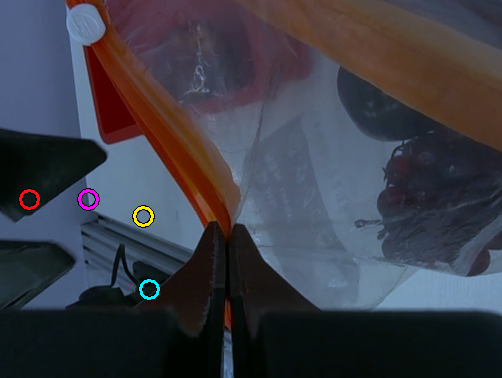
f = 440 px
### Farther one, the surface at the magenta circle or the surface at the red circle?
The surface at the magenta circle.

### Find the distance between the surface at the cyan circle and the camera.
25.1 inches.

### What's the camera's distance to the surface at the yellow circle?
25.6 inches.

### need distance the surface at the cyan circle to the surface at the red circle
16.3 inches.

